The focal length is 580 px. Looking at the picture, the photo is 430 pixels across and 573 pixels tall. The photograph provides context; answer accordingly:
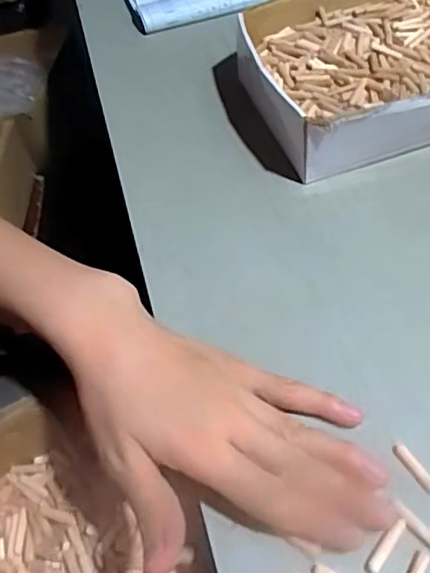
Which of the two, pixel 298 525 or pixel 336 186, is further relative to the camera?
pixel 336 186

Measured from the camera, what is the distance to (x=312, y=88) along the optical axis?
0.469 metres

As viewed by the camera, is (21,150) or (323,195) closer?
(323,195)

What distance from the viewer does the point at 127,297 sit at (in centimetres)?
34.8

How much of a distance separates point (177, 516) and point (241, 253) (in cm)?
19.6

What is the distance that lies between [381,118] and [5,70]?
0.793 meters

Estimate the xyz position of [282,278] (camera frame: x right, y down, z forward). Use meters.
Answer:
(0.050, -0.007, 0.422)

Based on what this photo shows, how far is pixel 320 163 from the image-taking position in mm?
437

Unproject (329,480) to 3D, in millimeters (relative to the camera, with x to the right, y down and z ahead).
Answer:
(60, 97, 311)

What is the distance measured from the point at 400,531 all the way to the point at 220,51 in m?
0.443

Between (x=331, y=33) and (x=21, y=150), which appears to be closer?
(x=331, y=33)

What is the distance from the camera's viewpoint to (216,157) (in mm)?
479

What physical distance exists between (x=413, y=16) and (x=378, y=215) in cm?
22.7

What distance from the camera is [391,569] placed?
30.0 cm

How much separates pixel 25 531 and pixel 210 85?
38.9 cm

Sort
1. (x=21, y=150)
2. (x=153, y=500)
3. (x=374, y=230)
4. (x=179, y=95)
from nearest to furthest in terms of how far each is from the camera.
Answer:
(x=153, y=500), (x=374, y=230), (x=179, y=95), (x=21, y=150)

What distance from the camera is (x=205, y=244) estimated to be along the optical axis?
0.436m

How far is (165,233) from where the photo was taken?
0.440 metres

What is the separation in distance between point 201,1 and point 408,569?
532mm

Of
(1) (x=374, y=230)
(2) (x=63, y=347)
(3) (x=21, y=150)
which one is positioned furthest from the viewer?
(3) (x=21, y=150)

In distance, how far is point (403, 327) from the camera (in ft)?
1.278

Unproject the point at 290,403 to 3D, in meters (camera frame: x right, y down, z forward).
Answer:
(0.045, 0.065, 0.344)

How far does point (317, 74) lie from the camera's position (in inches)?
18.75
